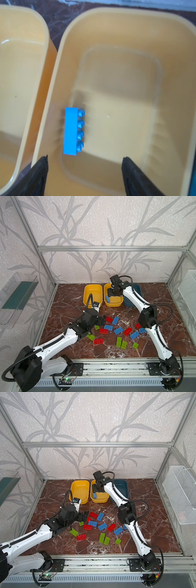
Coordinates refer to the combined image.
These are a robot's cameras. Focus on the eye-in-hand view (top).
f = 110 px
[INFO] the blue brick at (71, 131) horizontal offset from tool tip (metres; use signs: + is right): -0.015
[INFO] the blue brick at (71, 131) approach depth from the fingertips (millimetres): 61
